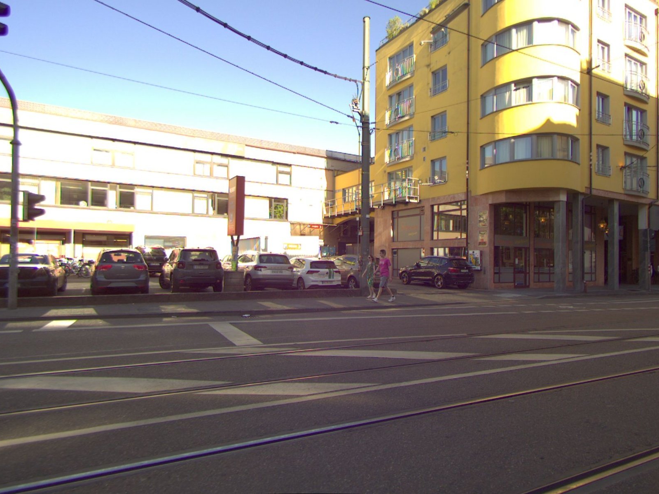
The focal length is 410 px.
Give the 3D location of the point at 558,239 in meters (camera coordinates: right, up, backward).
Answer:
(11.49, 0.34, -20.81)

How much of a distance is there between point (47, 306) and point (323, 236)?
91.3 feet

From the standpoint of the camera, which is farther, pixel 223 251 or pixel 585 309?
pixel 223 251

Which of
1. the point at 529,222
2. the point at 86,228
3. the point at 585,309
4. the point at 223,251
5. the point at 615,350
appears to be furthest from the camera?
the point at 223,251

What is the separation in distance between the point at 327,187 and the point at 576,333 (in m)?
30.4

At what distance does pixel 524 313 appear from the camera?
12.3m

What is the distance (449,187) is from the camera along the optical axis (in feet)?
80.4

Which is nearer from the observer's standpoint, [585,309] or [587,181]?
[585,309]

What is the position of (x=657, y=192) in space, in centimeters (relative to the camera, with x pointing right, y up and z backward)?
(2040, 329, -2603)

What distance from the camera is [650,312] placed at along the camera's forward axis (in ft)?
42.1

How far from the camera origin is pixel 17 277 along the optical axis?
11365mm

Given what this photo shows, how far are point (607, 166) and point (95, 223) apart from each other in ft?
102

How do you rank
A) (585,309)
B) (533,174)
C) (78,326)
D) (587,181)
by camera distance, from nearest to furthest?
(78,326) < (585,309) < (533,174) < (587,181)

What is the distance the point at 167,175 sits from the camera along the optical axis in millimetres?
30692

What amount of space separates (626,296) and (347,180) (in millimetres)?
22052

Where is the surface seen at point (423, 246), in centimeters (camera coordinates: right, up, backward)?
(598, 1, -2624)

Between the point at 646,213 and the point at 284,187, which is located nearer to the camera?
the point at 646,213

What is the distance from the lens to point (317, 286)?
16.6 meters

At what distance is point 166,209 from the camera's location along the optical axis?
3111cm

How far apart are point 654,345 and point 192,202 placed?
29911mm

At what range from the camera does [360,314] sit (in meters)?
11.9

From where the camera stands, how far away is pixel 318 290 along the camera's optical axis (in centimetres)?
1574

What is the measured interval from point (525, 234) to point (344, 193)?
17029 mm
